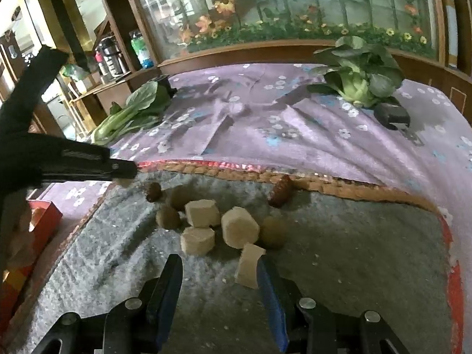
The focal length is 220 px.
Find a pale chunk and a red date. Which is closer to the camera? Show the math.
Pale chunk: at (248, 266), depth ≈ 14.4 cm
Red date: at (281, 190), depth ≈ 19.0 cm
Comparison: 14.4 < 19.0
Answer: pale chunk
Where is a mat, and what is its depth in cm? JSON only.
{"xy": [359, 273], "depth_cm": 13.4}
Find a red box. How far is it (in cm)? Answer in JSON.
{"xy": [42, 217], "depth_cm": 24.6}
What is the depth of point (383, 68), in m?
0.217
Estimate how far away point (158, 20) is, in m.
1.062
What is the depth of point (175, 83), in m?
0.605
